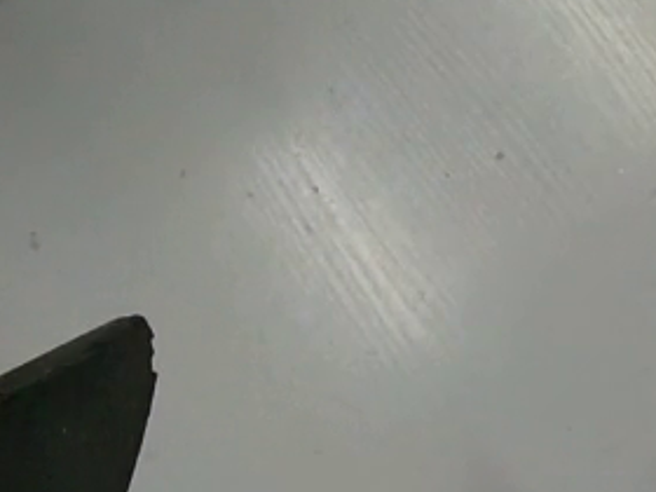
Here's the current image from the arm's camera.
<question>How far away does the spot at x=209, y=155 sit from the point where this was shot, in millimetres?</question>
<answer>Approximately 412 mm.</answer>
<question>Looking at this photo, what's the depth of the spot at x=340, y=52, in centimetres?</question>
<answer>The spot at x=340, y=52 sits about 38.9 cm away.</answer>
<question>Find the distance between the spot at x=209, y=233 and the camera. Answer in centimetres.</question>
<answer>Looks like 41.1 cm.</answer>
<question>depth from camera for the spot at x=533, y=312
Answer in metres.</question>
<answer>About 0.355 m from the camera.</answer>
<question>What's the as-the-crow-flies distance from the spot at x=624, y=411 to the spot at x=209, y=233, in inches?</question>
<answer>Looks like 7.5 in.</answer>
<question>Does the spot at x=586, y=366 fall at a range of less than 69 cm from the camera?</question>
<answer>yes</answer>
